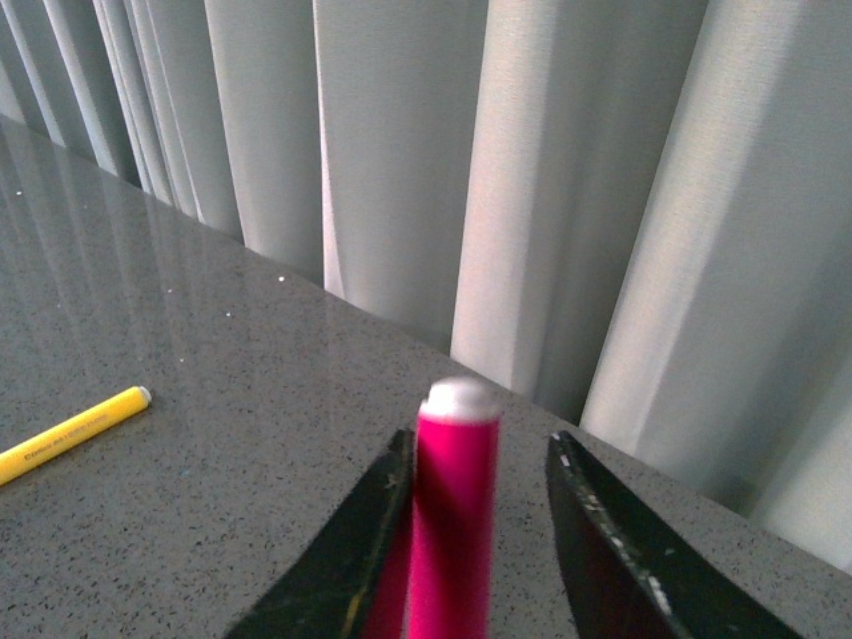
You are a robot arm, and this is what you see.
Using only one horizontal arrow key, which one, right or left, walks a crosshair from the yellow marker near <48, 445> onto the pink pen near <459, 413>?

right

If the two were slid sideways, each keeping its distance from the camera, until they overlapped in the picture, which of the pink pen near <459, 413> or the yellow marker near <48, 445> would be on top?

the pink pen

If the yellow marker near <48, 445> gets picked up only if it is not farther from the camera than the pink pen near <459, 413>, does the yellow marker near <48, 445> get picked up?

no

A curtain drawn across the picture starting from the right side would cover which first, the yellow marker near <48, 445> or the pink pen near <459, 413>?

the pink pen

